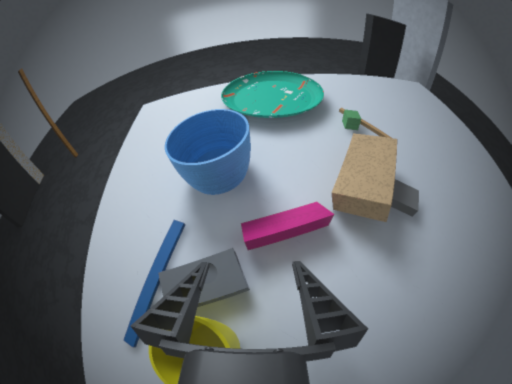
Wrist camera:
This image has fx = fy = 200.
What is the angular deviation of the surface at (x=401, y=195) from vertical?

approximately 89°

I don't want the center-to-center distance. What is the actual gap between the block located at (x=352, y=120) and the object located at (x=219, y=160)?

approximately 20.2 cm

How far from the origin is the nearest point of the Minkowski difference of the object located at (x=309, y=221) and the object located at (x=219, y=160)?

approximately 5.4 cm

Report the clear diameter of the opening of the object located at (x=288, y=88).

approximately 23.8 cm

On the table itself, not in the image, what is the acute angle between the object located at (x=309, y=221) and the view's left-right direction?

approximately 15°

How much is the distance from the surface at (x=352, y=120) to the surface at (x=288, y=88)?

approximately 20.3 cm

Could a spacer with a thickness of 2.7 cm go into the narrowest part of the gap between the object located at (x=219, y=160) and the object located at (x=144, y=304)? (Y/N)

Y

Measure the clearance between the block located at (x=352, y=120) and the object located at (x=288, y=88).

approximately 5.4 cm

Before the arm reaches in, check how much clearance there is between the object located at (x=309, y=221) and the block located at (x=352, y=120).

approximately 18.9 cm

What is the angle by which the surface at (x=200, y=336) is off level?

approximately 0°

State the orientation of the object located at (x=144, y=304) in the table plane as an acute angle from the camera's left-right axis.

approximately 73°

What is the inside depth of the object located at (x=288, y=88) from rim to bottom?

approximately 2.0 cm

